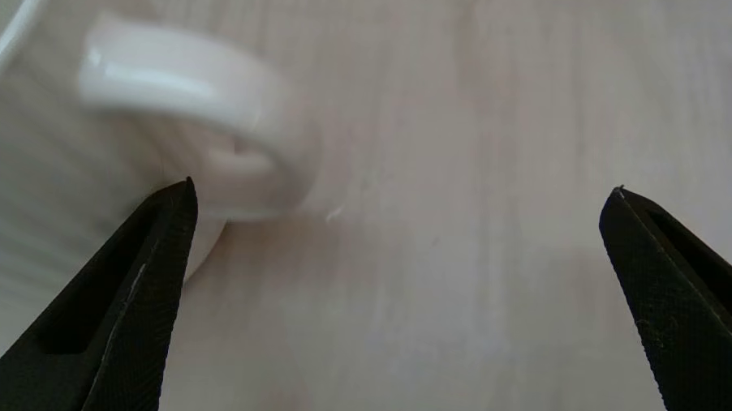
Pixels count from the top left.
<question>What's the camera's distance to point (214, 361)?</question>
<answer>~14.9 cm</answer>
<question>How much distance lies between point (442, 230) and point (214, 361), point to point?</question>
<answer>~7.7 cm</answer>
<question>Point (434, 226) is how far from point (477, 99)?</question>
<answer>~4.8 cm</answer>
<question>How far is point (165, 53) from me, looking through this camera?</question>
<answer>~9.2 cm</answer>
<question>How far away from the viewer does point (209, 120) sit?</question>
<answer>~9.5 cm</answer>
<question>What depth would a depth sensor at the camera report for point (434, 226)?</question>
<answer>~15.9 cm</answer>
